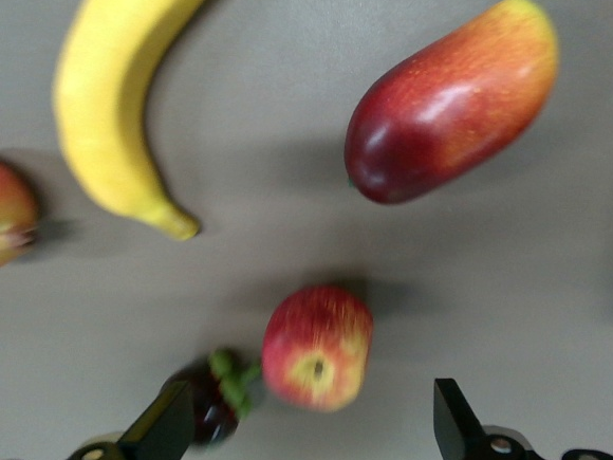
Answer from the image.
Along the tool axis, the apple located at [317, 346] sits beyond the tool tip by 7 centimetres.
